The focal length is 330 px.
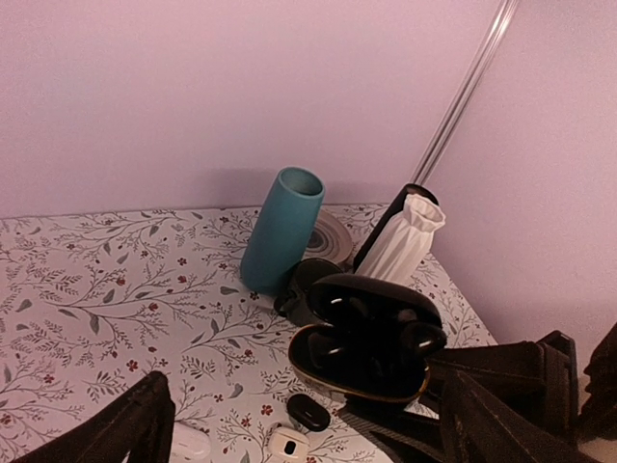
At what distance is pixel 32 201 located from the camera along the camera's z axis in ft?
1.562

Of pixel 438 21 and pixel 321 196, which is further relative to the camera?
pixel 438 21

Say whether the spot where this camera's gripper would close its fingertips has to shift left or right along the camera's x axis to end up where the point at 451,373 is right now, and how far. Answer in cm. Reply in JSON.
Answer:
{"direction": "right", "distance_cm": 4.5}

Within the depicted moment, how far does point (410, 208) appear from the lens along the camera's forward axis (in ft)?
1.505

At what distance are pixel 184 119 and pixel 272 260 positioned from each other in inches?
11.31

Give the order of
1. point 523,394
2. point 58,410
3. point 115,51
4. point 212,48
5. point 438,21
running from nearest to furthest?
point 523,394 < point 58,410 < point 115,51 < point 212,48 < point 438,21

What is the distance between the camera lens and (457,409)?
0.080 metres

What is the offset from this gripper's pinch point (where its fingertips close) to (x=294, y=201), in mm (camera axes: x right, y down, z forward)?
(-15, -86, 342)

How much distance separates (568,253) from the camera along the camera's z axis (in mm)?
532

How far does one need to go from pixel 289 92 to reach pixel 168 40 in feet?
0.783

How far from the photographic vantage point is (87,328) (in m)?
0.398

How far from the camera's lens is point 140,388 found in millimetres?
78

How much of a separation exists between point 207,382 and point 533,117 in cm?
80.8

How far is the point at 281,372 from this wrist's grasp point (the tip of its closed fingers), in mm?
402

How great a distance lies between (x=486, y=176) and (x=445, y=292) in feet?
0.981

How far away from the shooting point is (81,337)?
0.385m

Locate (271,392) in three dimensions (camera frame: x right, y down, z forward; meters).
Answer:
(-0.049, 0.236, 0.431)

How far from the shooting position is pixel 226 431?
0.367 metres

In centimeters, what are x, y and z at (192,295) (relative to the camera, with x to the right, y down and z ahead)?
(-18.5, 11.2, 51.0)

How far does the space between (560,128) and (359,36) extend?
462 millimetres

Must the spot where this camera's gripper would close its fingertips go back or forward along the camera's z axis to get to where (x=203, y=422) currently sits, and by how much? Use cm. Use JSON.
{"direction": "forward", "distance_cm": 27.3}

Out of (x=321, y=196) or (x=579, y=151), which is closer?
(x=321, y=196)

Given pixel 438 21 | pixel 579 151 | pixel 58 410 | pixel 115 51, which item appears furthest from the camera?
pixel 438 21

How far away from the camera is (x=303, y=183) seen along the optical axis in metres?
0.478

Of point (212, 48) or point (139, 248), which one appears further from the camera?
point (139, 248)

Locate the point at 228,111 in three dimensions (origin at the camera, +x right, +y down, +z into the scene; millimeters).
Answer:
(-138, -205, 549)

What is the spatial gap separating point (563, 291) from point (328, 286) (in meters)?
0.690
